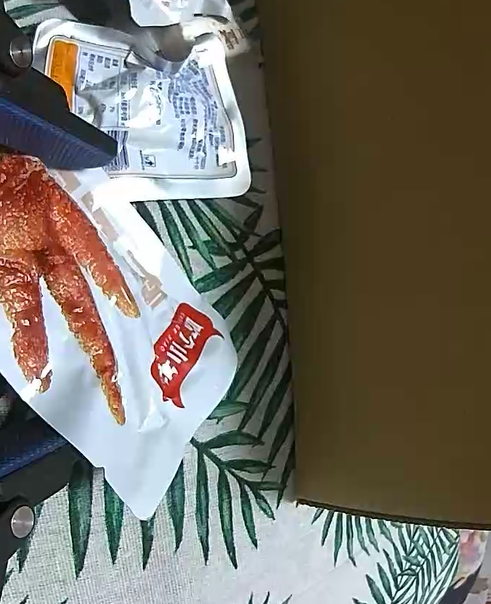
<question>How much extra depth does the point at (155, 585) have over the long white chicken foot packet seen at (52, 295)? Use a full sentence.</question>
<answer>The difference in camera distance, the point at (155, 585) minus the long white chicken foot packet seen at (52, 295), is 2.5 centimeters.</answer>
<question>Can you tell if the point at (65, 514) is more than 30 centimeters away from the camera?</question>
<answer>No</answer>
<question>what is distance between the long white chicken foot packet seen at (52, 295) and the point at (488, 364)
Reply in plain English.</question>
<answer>Straight-line distance, the long white chicken foot packet seen at (52, 295) to the point at (488, 364): 12.1 centimeters.</answer>
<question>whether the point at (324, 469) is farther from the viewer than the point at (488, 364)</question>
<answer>Yes</answer>
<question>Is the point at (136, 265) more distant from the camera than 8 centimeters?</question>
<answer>Yes</answer>
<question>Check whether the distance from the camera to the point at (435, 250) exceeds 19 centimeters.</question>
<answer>No</answer>
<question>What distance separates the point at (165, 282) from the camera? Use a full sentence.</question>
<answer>In camera coordinates, the point at (165, 282) has a depth of 13.4 centimeters.</answer>
